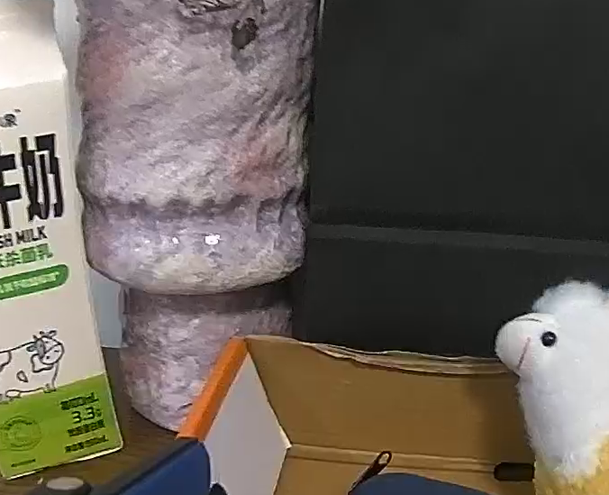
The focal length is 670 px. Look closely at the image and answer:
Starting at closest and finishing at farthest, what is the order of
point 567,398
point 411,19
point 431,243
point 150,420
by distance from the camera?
1. point 567,398
2. point 411,19
3. point 431,243
4. point 150,420

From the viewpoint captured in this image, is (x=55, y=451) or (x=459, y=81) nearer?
(x=459, y=81)

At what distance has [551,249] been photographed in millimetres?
301

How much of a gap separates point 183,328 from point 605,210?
217mm

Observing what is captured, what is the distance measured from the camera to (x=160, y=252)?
1.016 ft

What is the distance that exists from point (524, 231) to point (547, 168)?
32 mm

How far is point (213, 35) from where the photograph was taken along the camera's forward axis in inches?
11.08

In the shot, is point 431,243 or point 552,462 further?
point 431,243

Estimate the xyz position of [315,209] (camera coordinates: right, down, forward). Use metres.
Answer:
(0.005, -0.018, 0.313)

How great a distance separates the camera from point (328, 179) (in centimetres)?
30.8

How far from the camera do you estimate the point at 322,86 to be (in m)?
0.295

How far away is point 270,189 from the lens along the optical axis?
0.316 metres

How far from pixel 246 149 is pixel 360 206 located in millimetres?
59

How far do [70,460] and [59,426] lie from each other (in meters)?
0.023

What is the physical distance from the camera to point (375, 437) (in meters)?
0.335

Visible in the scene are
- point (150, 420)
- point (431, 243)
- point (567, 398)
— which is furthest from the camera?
point (150, 420)

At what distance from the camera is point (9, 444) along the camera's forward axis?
0.317 m

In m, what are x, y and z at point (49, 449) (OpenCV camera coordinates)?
(-0.139, 0.103, 0.329)

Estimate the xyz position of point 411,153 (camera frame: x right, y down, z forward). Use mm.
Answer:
(48, -42, 300)

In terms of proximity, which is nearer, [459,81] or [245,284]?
[459,81]

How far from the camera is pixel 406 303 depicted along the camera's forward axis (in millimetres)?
319

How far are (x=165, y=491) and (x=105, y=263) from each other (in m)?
0.216

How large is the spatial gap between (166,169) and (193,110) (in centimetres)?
2.9
